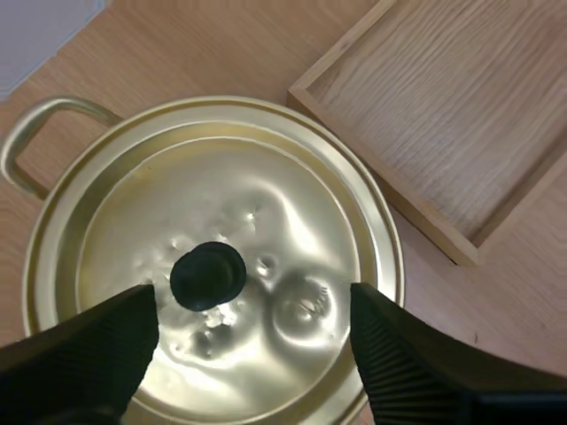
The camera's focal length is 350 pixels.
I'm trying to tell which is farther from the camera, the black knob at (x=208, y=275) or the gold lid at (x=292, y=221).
gold lid

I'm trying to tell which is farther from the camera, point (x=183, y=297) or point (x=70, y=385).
point (x=183, y=297)

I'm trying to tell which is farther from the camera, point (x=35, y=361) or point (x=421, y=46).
point (x=421, y=46)

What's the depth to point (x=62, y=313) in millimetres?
153

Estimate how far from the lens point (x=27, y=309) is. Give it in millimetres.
149

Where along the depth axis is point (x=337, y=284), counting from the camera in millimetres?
157

